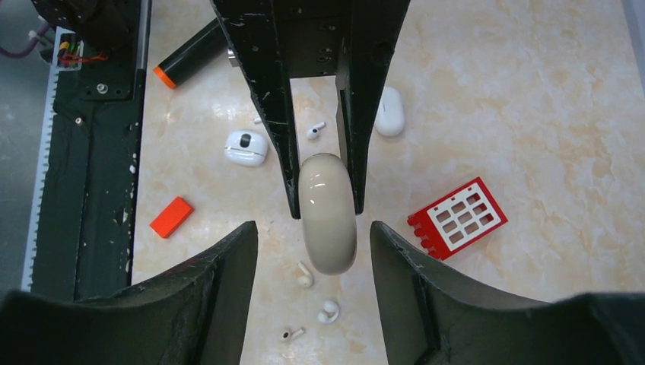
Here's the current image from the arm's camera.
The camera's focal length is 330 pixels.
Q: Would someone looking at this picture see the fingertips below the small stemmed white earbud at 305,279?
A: no
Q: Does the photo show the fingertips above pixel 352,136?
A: no
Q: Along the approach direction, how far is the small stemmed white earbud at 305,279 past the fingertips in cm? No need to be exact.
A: ~9 cm
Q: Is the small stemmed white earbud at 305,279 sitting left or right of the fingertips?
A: left
